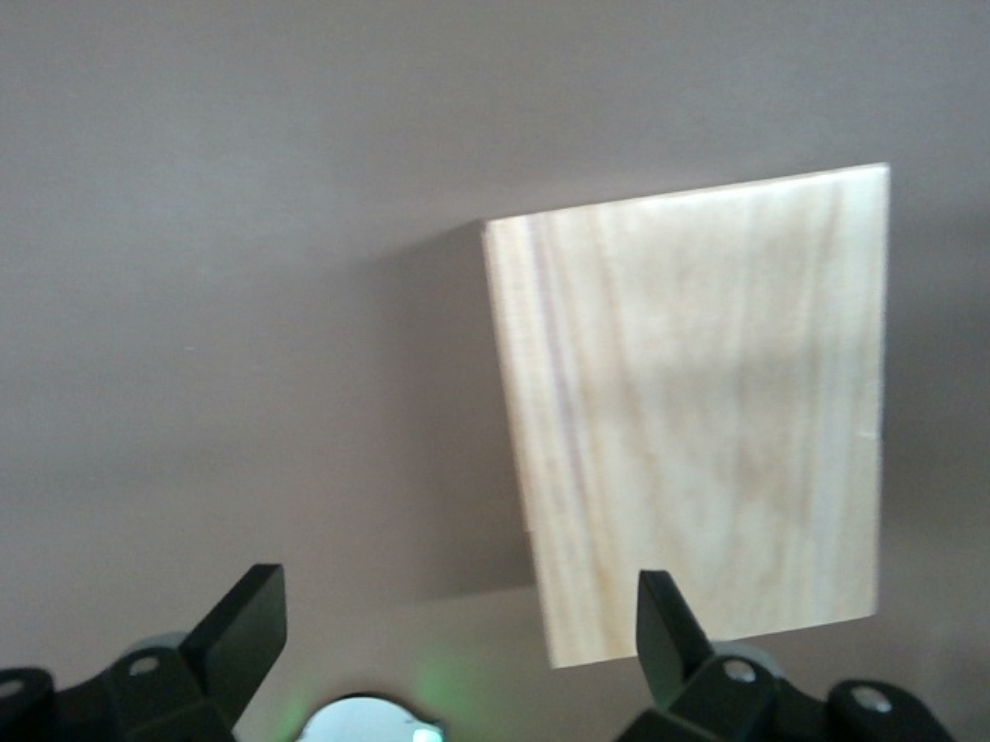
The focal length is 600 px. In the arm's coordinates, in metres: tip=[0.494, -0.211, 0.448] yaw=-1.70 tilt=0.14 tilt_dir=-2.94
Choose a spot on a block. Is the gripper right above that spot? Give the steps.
Block: at (692, 336)
Going straight down, the gripper lands at: (467, 339)
Gap right in the image ~ 0.152 m
Gap up in the image ~ 0.033 m
Image right, in the arm's axes = (cos(yaw), sin(yaw)) = (cos(-1.70), sin(-1.70)) = (-0.129, -0.992)
Image up, in the arm's axes = (-sin(yaw), cos(yaw)) = (0.992, -0.129)
Move = gap right * image right + gap up * image up = 0.152 * (-0.129, -0.992) + 0.033 * (0.992, -0.129) = (0.013, -0.155) m
Goal = tip + move = (0.494, -0.211) + (0.013, -0.155) = (0.507, -0.366) m
Distance to move = sqrt(0.013**2 + (-0.155)**2) = 0.156 m
Lined up (within 0.02 m)? 0.156 >= 0.02, so no
